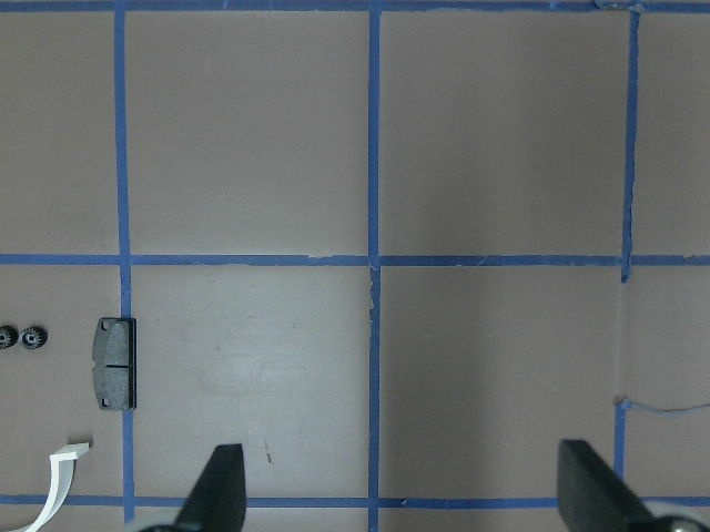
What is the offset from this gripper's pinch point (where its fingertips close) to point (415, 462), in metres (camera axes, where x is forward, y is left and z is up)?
(0.346, -0.044, -0.134)

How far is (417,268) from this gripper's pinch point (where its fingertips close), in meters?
0.344

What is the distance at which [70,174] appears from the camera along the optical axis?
0.491 meters

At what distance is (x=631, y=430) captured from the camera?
505 mm

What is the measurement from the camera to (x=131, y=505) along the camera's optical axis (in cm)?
50.9

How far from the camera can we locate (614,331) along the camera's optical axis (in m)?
0.499

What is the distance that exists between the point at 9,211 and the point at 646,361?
2.079 feet

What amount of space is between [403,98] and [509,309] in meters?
0.227

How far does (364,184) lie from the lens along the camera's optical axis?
1.614 feet

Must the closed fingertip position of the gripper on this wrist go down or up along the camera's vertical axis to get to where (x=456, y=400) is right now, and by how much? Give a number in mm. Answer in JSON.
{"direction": "down", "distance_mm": 72}

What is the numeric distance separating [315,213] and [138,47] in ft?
0.751

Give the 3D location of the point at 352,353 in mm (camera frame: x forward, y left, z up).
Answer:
(501, 6, -83)

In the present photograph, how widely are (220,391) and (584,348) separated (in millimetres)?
357

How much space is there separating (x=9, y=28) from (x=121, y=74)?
0.115 metres

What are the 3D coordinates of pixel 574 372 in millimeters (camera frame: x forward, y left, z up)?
(502, -211, -102)

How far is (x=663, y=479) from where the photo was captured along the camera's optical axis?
1.664 feet

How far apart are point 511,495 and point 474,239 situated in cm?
25.6

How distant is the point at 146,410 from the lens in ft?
1.653

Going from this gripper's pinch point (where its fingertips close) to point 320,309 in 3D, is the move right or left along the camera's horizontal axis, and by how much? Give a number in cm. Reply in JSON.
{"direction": "left", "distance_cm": 4.9}

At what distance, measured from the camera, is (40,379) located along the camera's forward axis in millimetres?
502

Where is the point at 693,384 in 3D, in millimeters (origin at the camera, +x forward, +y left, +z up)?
(502, -329, -114)

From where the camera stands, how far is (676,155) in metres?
0.490
